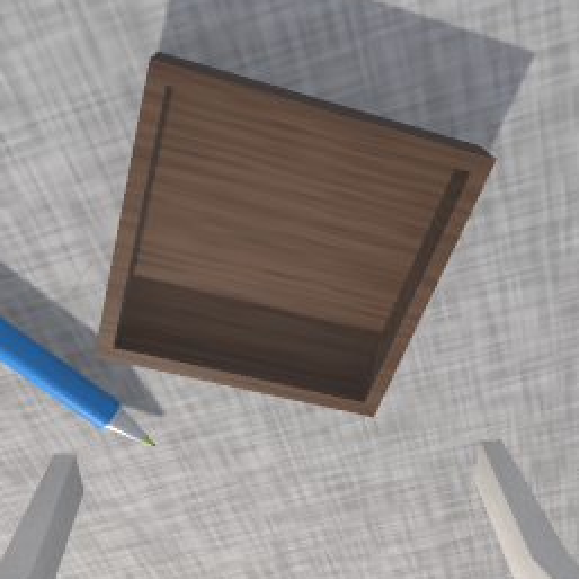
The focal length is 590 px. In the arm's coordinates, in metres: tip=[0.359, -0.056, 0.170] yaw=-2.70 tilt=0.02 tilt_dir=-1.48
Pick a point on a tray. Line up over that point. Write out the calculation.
Tray: pixel (280, 237)
Where the gripper would land: (268, 226)
Error right in the picture ~ 0.005 m
Error up in the picture ~ -0.006 m
Picture right, in the arm's axes = (cos(yaw), sin(yaw)) = (cos(-2.70), sin(-2.70)) = (-0.904, -0.427)
Picture up, in the arm's axes = (-sin(yaw), cos(yaw)) = (0.427, -0.904)
Move = error right * picture right + error up * picture up = 0.005 * (-0.904, -0.427) + (-0.006) * (0.427, -0.904) = (-0.007, 0.003) m
Goal = tip + move = (0.359, -0.056) + (-0.007, 0.003) = (0.352, -0.053) m
Length of the move = sqrt((-0.007)**2 + 0.003**2) = 0.008 m
Already lined up (within 0.02 m)? 0.008 < 0.02, so yes
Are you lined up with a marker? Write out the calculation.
Marker: pixel (16, 350)
Where the gripper would land: (268, 226)
Error right in the picture ~ -0.115 m
Error up in the picture ~ -0.051 m
Picture right, in the arm's axes = (cos(yaw), sin(yaw)) = (cos(-2.70), sin(-2.70)) = (-0.904, -0.427)
Picture up, in the arm's axes = (-sin(yaw), cos(yaw)) = (0.427, -0.904)
Move = error right * picture right + error up * picture up = -0.115 * (-0.904, -0.427) + (-0.051) * (0.427, -0.904) = (0.082, 0.095) m
Goal = tip + move = (0.359, -0.056) + (0.082, 0.095) = (0.441, 0.039) m
Length of the move = sqrt(0.082**2 + 0.095**2) = 0.125 m
Lined up (within 0.02 m)? 0.125 >= 0.02, so no
